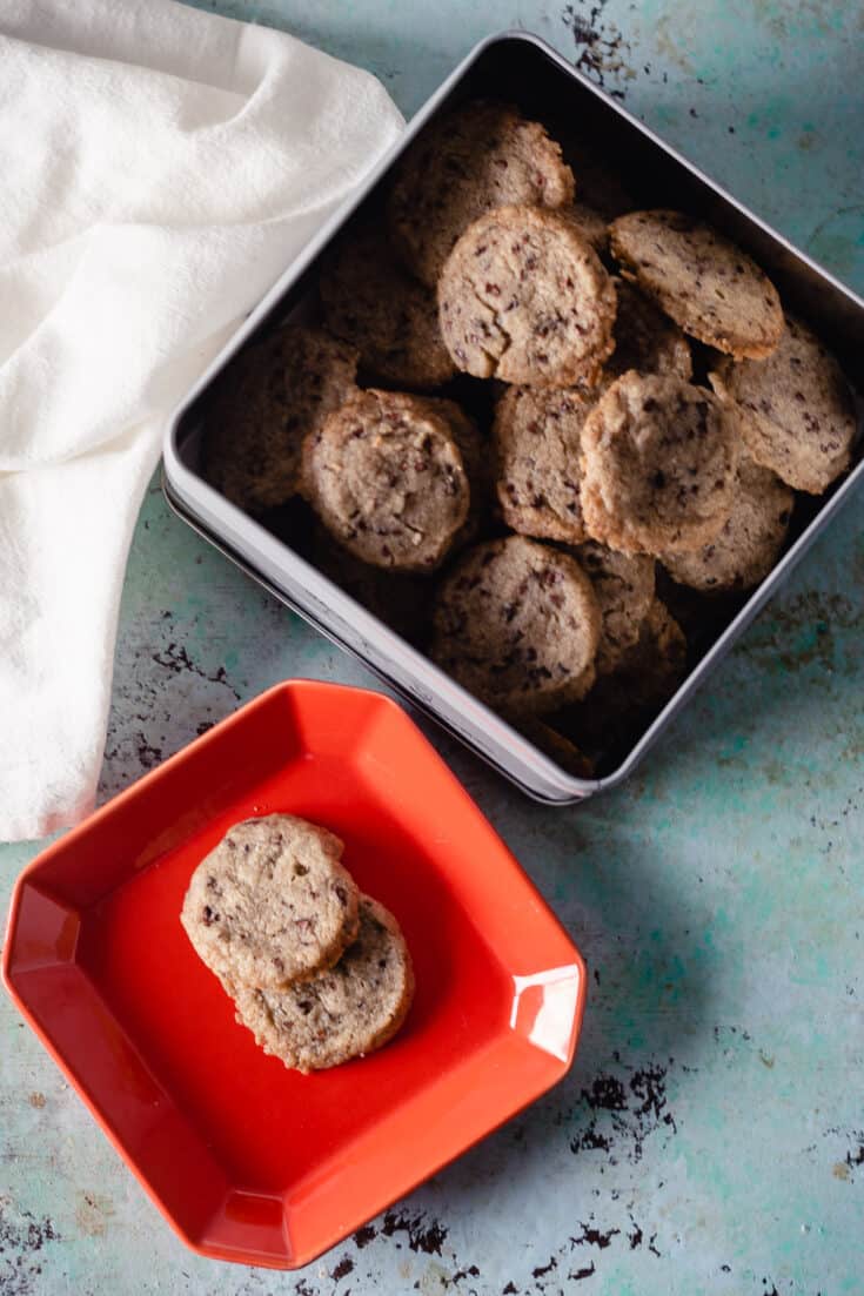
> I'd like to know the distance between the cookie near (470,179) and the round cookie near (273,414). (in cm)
9.5
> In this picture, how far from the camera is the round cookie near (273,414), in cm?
56.5
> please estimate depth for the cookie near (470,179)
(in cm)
56.4
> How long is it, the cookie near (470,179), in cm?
5.6
